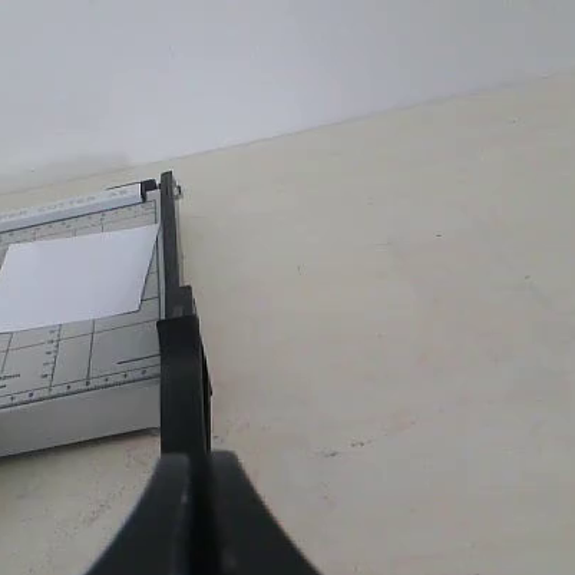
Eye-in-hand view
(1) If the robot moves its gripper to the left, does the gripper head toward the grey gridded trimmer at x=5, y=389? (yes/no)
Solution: yes
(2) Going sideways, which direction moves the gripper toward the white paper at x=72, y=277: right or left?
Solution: left
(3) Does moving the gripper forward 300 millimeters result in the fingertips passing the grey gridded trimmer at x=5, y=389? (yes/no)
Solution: yes
